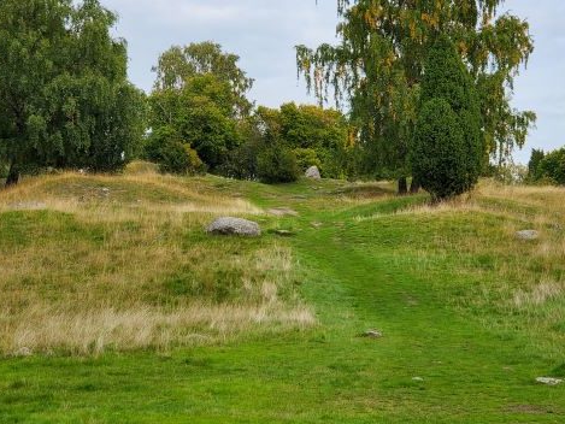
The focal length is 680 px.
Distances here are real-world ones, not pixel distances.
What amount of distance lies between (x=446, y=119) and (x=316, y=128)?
48688mm

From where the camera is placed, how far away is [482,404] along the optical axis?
8565 millimetres

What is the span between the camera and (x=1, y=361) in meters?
12.0

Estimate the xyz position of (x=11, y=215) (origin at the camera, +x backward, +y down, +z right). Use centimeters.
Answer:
(-2716, 12, -1036)

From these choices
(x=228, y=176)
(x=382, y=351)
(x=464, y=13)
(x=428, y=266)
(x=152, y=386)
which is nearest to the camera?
(x=152, y=386)

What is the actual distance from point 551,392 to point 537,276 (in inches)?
469

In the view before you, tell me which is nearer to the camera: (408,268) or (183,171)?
(408,268)

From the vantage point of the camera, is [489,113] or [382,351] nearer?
[382,351]

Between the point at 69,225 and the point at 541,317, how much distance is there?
17.7 m

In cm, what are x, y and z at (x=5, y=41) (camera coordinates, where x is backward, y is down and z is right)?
(-3781, -911, -1473)

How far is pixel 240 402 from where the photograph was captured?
29.0 feet

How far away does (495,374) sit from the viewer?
417 inches

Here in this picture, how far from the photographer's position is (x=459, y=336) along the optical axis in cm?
1445

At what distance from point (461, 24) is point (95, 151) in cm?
2277

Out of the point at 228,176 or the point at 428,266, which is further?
the point at 228,176

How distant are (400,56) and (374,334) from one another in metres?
28.1

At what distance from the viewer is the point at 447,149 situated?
31.4 m

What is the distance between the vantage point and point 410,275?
21.2 meters

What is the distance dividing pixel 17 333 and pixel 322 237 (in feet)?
49.6

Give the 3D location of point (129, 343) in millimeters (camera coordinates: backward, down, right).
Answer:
(-13179, 2493, -2875)

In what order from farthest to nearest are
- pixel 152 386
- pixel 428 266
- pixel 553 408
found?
1. pixel 428 266
2. pixel 152 386
3. pixel 553 408

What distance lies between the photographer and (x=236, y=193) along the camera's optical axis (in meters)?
44.4

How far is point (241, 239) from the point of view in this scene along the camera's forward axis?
25277 millimetres
